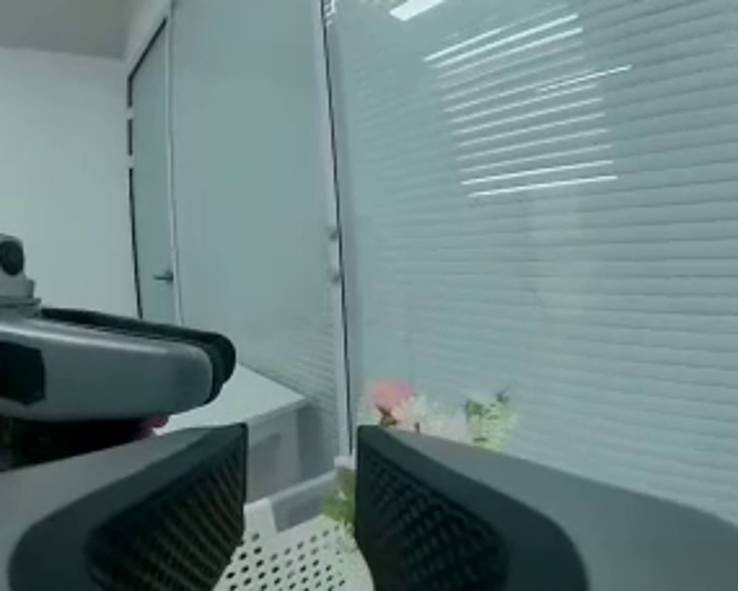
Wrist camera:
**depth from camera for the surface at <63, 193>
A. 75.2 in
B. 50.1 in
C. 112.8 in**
A

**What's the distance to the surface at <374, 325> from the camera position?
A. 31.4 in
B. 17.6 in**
A

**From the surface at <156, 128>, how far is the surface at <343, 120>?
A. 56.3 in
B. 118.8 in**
A

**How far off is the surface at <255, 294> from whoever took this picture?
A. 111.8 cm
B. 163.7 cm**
A

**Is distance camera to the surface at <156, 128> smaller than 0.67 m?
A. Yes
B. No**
B

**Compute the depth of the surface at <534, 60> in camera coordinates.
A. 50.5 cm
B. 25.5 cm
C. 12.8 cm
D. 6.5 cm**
A

